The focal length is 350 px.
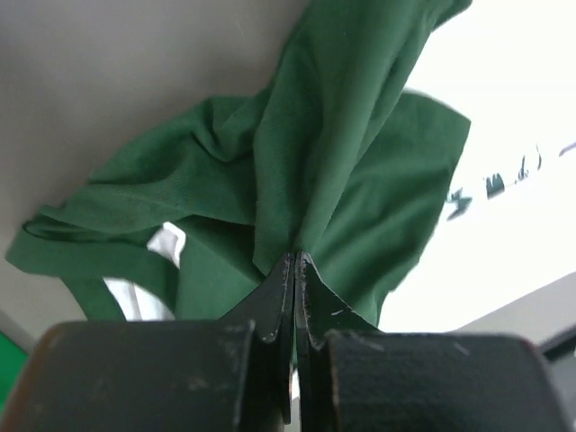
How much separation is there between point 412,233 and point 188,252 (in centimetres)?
14.7

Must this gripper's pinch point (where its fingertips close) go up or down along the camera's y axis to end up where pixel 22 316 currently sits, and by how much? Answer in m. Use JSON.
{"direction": "down", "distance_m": 0.047}

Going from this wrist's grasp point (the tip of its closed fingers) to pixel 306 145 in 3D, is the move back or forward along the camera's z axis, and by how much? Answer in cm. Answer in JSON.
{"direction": "forward", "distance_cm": 4.0}

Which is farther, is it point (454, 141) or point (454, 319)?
point (454, 319)

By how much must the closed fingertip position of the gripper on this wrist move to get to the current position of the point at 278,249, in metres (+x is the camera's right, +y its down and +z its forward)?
(-0.008, -0.002, 0.035)

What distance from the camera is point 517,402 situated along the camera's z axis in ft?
0.096

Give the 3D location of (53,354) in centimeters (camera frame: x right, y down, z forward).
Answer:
(-2.3, 1.3, 3.3)

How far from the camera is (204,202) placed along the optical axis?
200 millimetres

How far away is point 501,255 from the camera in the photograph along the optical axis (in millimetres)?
295

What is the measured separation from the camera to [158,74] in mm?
194

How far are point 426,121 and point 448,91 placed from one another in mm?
33

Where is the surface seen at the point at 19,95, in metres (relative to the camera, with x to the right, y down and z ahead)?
(-0.145, -0.064, 0.184)

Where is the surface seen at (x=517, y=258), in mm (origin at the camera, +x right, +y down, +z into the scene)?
(195, 37, 302)

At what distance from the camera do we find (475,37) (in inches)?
8.64

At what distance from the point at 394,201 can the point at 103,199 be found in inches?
6.95

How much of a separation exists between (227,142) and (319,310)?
13.9 centimetres

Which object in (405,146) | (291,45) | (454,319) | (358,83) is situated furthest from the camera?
(454,319)

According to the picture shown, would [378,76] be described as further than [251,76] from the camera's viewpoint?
No

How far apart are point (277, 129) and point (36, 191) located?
0.146 m

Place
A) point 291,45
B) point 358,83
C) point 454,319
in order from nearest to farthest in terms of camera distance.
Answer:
point 358,83, point 291,45, point 454,319

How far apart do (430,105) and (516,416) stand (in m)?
0.216

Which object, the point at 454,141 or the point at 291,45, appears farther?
the point at 454,141

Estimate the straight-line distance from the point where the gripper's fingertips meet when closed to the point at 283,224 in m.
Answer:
0.037

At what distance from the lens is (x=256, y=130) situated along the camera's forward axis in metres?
0.190

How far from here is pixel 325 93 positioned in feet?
0.607

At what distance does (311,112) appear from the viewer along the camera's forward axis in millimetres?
190

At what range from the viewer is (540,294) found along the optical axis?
33.3 cm
